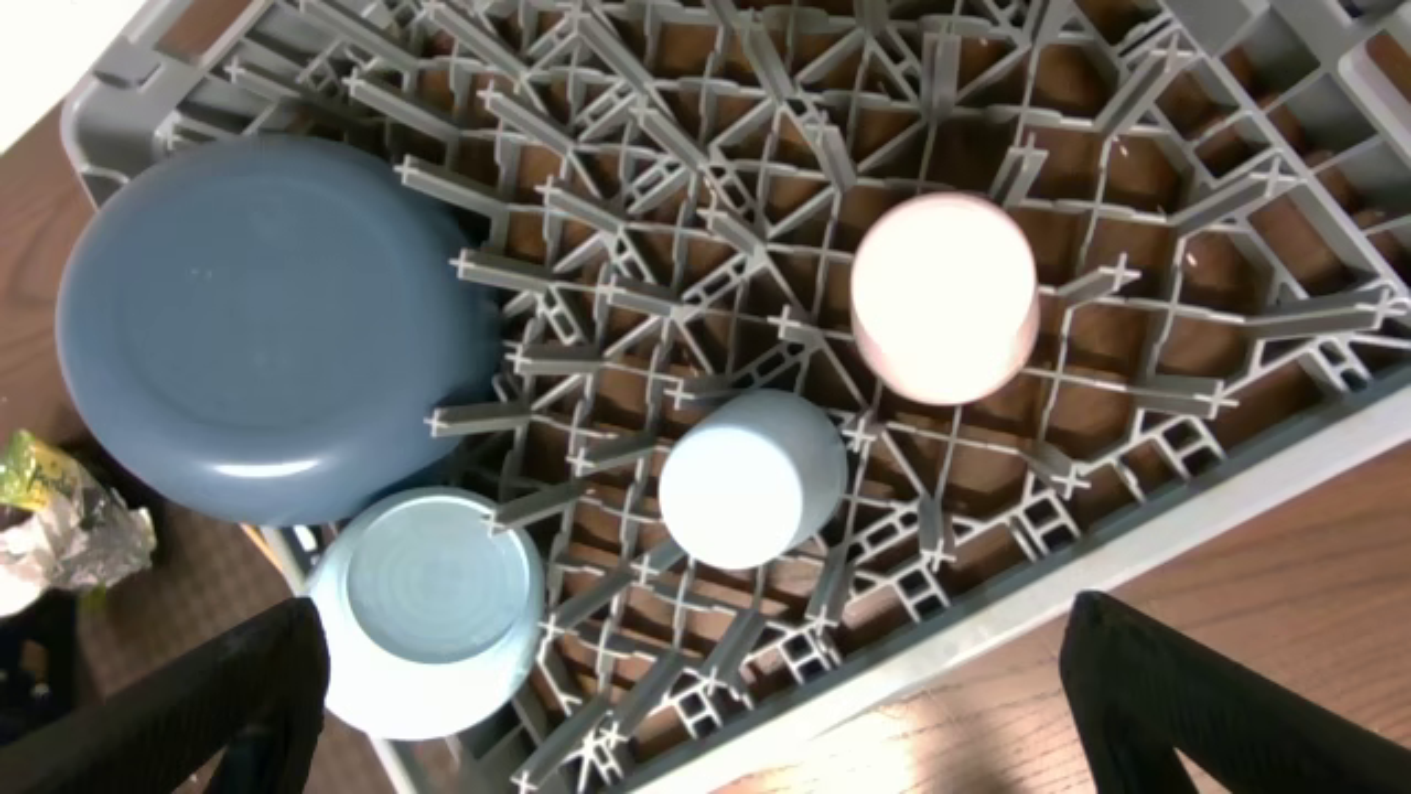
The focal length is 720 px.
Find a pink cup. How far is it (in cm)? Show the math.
Position in the image: (942, 263)
Edge pixels: (852, 298), (1037, 298)
Apparent span = 1037 − 852 = 185 px
Physical span ≈ 5.8 cm
Distance = focal length × physical span / apparent span = 720 × 5.8 / 185 = 22.6 cm
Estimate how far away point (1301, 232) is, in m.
0.298
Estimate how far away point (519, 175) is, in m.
0.407
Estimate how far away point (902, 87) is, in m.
0.338
